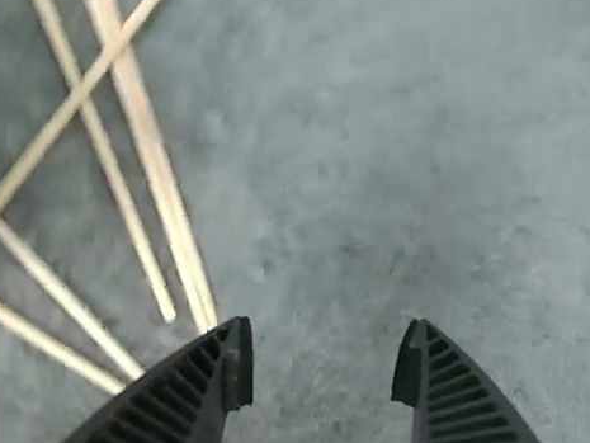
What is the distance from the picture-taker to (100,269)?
268 mm

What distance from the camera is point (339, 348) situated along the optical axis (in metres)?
0.310

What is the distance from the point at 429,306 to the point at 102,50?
0.721 feet

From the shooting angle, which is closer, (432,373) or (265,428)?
(432,373)

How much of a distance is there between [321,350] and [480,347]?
0.096 meters

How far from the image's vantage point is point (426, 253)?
33.3 cm

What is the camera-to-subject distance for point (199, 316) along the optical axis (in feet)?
0.908

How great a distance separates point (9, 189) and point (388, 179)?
19.6 centimetres

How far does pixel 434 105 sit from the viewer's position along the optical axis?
0.348m

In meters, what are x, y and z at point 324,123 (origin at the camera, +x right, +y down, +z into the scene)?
(0.016, -0.054, 0.321)

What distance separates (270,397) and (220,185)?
112 mm

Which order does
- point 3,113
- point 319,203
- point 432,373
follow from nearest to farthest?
1. point 432,373
2. point 3,113
3. point 319,203

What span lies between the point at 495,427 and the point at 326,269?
218 mm

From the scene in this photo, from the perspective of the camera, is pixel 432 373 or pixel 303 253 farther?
pixel 303 253

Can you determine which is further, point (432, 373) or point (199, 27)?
point (199, 27)

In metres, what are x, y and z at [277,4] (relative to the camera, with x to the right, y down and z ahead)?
(-0.010, -0.118, 0.319)

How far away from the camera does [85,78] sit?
273 millimetres

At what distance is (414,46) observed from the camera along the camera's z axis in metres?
0.348

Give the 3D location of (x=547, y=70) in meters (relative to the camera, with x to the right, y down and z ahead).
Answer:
(0.164, -0.098, 0.378)

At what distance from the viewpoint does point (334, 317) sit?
0.310 metres

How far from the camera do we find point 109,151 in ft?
0.894

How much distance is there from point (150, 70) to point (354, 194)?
12.6 centimetres

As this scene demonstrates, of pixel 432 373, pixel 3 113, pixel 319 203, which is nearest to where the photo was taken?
pixel 432 373
